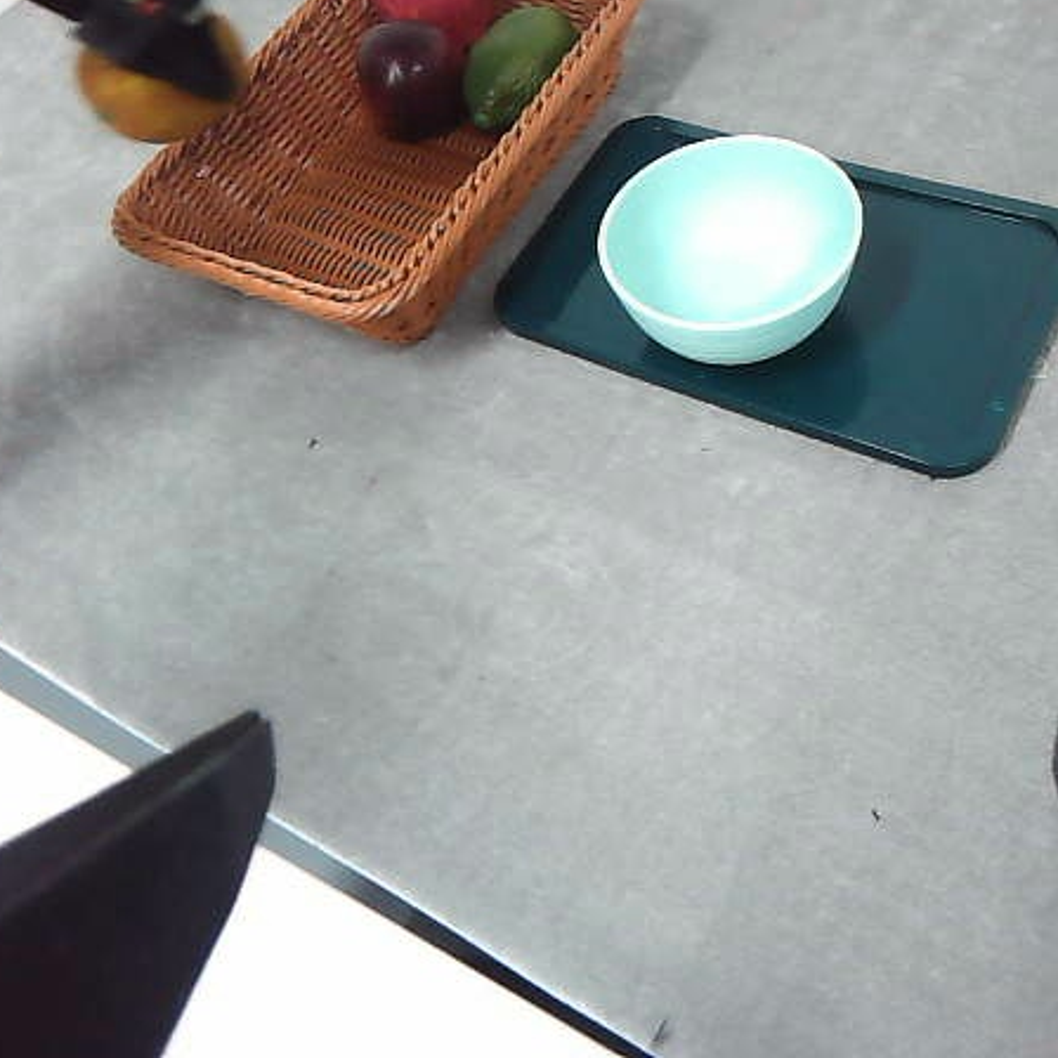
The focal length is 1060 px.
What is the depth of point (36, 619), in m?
0.500
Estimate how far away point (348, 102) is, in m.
0.640
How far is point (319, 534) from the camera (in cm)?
50.0
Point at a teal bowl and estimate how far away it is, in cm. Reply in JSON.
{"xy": [730, 237], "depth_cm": 53.0}
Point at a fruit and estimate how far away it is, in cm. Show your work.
Location: (527, 43)
Edges: (472, 113), (551, 7)
Size in pixels = sqrt((551 - 472)^2 + (113 - 7)^2) = 132 px
Actual size ≈ 7.4 cm
Depth = focal length * actual size / size in pixels = 1060 * 7.4 / 132 = 59.4 cm
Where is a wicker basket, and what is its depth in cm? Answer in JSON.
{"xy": [291, 206], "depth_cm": 61.2}
